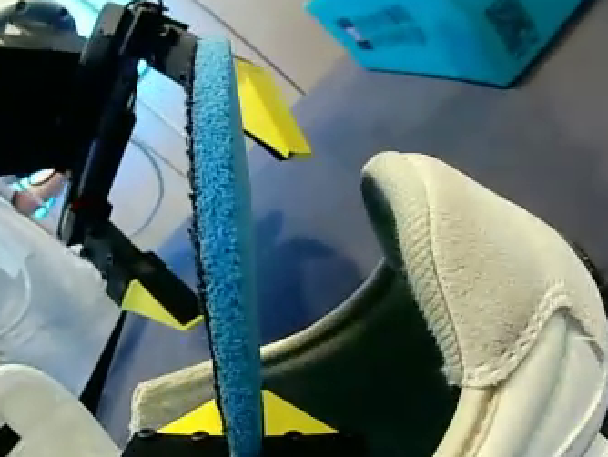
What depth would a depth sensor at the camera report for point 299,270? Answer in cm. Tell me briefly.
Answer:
Point 299,270 sits about 33.2 cm away.
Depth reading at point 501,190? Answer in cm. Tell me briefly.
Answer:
About 21.2 cm.
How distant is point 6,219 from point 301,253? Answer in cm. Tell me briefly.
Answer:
I'd say 73.4 cm.
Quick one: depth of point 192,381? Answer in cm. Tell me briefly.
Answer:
Close to 10.5 cm.
